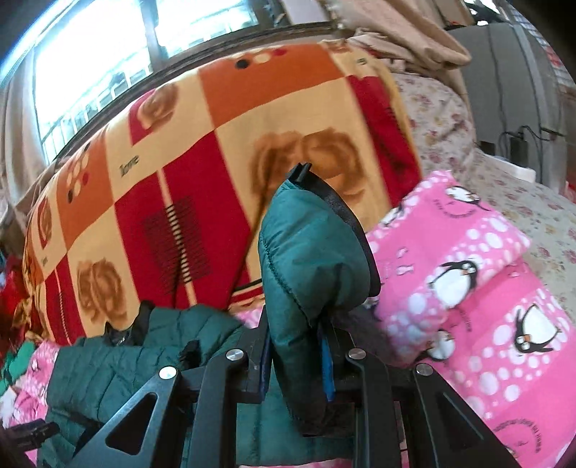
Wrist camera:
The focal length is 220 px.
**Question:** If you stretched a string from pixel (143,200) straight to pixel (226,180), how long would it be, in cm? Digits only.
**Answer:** 17.2

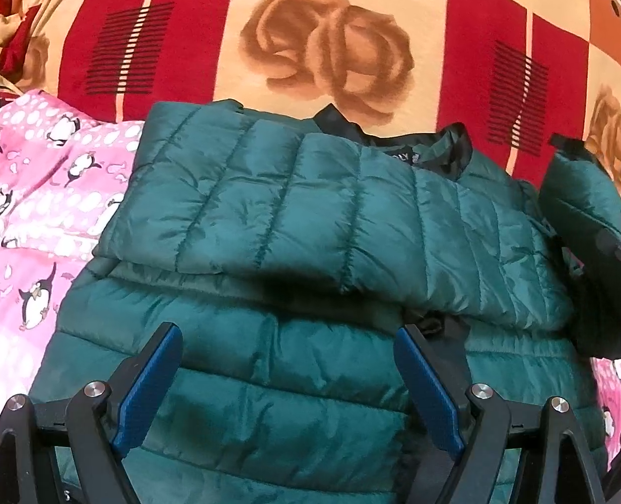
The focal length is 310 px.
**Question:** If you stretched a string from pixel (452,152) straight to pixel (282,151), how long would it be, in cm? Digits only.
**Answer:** 19.4

